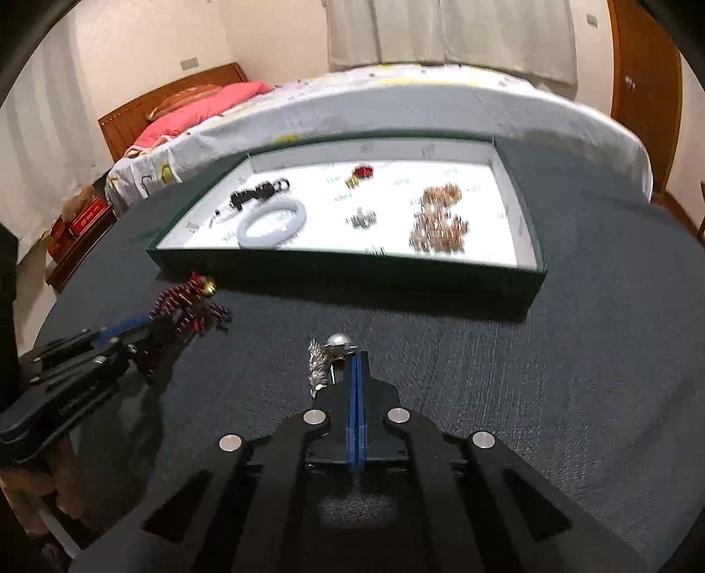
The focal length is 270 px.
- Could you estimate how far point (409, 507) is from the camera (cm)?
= 8.7
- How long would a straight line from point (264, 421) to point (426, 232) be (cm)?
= 15.7
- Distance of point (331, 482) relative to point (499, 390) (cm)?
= 9.0
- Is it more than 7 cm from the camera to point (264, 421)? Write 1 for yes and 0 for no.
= 1
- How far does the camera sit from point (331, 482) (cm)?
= 10.0
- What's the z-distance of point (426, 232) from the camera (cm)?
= 18.2
